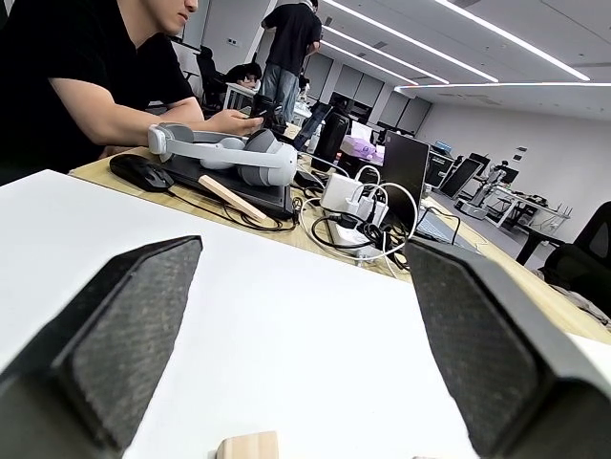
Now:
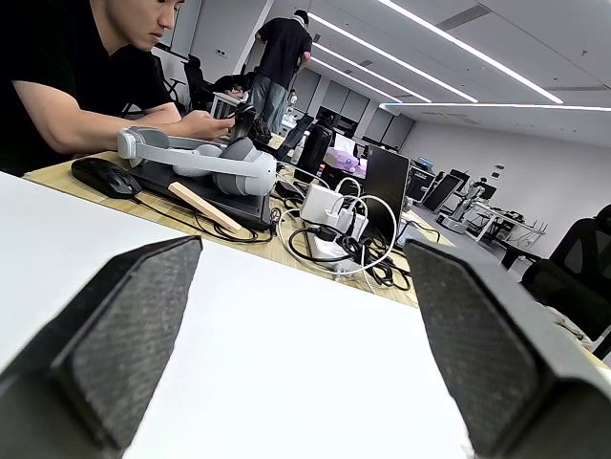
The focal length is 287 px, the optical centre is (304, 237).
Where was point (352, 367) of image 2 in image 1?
[378, 345]
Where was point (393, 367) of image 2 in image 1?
[417, 346]
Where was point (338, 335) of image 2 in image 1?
[363, 316]
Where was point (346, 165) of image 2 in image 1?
[363, 153]
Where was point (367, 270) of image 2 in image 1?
[388, 255]
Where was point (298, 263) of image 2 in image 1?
[321, 249]
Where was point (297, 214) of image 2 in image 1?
[317, 203]
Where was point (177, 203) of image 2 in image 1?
[205, 195]
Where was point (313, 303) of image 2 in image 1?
[338, 287]
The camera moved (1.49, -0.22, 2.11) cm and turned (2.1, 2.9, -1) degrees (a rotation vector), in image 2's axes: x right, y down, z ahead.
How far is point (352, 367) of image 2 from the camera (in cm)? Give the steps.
In image 1: (378, 345)
Lens distortion: small
With the camera's turn undone = (378, 345) rotated by (-2.1, -2.9, 1) degrees = (362, 357)
Parallax in x = 362 − 352 = 10 px
Pixels from centre = 362 − 304 = 58 px
Depth = (focal length × move right − pixels from centre × move ahead) / parallax = (287 × 1.49 − 58 × 2.11) / 10 = (427.63 − 122.38) / 10 = 305.25 / 10 = 30.5 cm
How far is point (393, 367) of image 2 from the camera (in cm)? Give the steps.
In image 1: (417, 346)
Lens distortion: small
With the camera's turn undone = (417, 346) rotated by (-2.1, -2.9, 1) degrees = (400, 358)
Parallax in y = 358 − 367 = -9 px, too small to triangulate
Depth ≈ 34.2 cm
